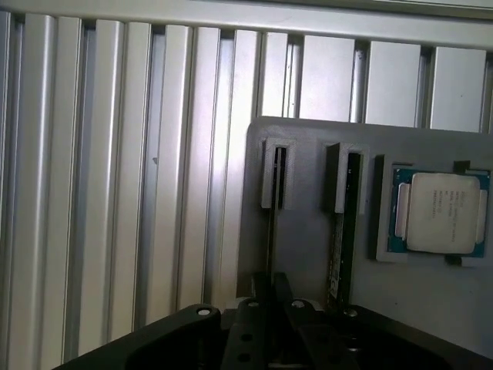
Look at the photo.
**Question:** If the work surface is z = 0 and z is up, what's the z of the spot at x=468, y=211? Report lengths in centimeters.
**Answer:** 2.3 cm.

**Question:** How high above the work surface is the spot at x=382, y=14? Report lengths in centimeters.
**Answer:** 0.0 cm.

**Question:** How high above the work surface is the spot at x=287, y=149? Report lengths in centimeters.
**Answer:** 2.9 cm.

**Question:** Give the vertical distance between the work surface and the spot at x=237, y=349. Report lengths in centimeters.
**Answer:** 9.9 cm.

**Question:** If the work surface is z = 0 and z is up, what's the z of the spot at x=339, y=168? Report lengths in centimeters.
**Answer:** 3.1 cm.

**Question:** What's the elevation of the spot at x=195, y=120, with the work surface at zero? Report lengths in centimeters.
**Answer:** 0.0 cm.

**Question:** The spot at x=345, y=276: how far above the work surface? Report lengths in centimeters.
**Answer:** 2.7 cm.

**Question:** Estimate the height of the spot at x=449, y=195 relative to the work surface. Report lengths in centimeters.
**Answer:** 2.3 cm.

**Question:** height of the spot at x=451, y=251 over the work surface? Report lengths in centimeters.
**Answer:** 2.2 cm.

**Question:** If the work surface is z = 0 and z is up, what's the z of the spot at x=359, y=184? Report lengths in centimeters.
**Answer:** 3.7 cm.

